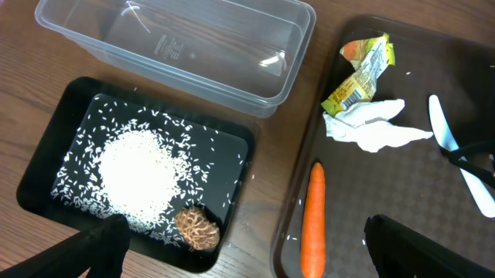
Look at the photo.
With the gripper held still, toward which side of the image should the white tissue be moved to come in line with it? Answer in JSON. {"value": "left"}
Comparing the gripper with the carrot, is the gripper the one farther to the right? Answer in JSON. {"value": false}
The black tray @ column 196, row 262 doesn't move. Which way, right or left, does the white tissue need to travel in the image to reach it? Answer in JSON. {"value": "left"}
Image-space vertical direction needed to move the white tissue onto the black tray @ column 196, row 262: up or down? Answer in JSON. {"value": "down"}
is the carrot down or up from the white tissue in the frame
Answer in JSON. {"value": "down"}
Is the gripper's fingertip position past the white tissue after moving 400 mm forward? Answer in JSON. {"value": true}
